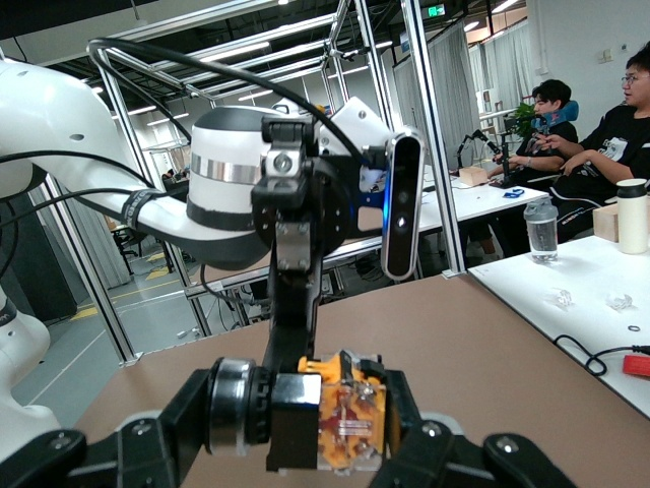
In the actual world, the spot at x=274, y=342 is how far from the spot at x=113, y=151 (mm)?
317 mm.
How do the spot at x=113, y=151 and the spot at x=160, y=454 compare, which is closer to the camera?
The spot at x=160, y=454.
What depth would a depth sensor at the camera report for the spot at x=551, y=246 (mm)?
1248 mm.
how far away is the spot at x=160, y=454 from the spot at x=148, y=448
[mm]
6 mm.
Depth reading at the spot at x=148, y=448 (mm)?
104 mm.
The spot at x=274, y=342 closer than 500 mm to the lens? Return a boolean.
True
